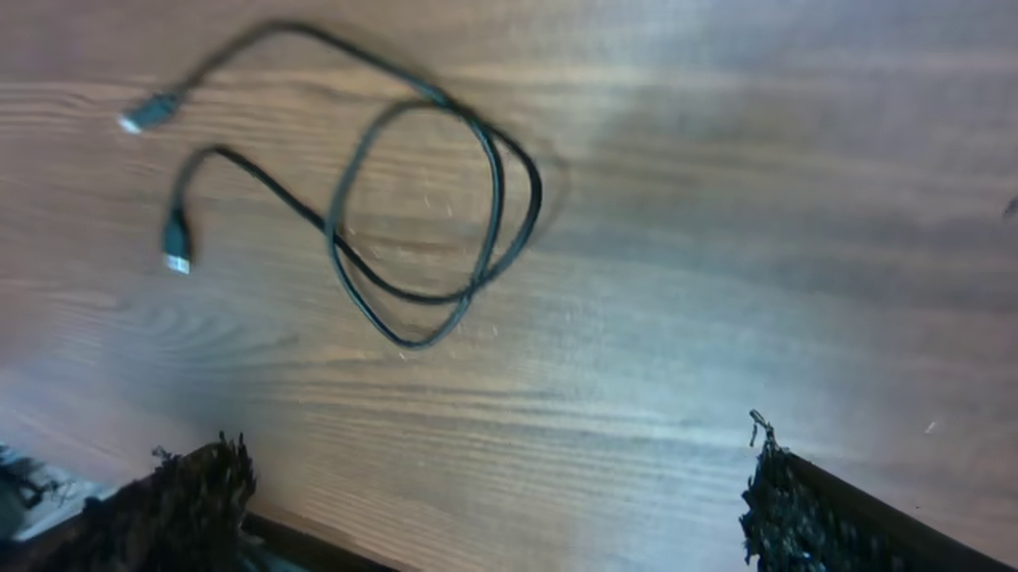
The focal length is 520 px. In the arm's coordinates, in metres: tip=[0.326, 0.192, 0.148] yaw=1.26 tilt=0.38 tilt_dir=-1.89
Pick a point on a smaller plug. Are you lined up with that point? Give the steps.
Smaller plug: pixel (175, 231)
Spot straight below the gripper: (637, 228)
Error right in the picture ≈ -0.291 m
Error up in the picture ≈ -0.038 m
Picture right, in the arm's axes = (cos(yaw), sin(yaw)) = (cos(1.26), sin(1.26)) = (0.306, 0.952)
Picture up, in the arm's axes = (-sin(yaw), cos(yaw)) = (-0.952, 0.306)
Move = error right × picture right + error up × picture up = -0.291 × (0.306, 0.952) + (-0.038) × (-0.952, 0.306) = (-0.053, -0.289) m
New position = tip + move = (0.326, 0.192) + (-0.053, -0.289) = (0.273, -0.097) m
Length of the move = √((-0.053)² + (-0.289)²) = 0.294 m
Lined up (within 0.02 m)? 0.294 ≥ 0.02, so no
